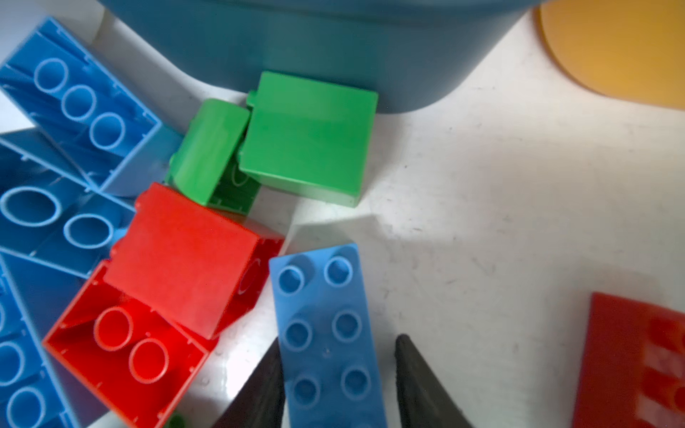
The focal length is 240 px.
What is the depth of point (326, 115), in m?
0.075
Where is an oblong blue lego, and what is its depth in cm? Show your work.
Location: (334, 393)
Edges: (280, 348), (371, 335)
Size in the image = sqrt((371 - 280)^2 + (348 - 335)^2) = 92 px
Actual size ≈ 3.0 cm
Distance from the camera = focal length * actual size / size in the image = 240 * 3.0 / 92 = 7.8 cm
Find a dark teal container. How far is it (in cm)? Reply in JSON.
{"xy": [217, 37], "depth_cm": 6.5}
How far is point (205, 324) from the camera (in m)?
0.070
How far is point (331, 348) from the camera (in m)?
0.076
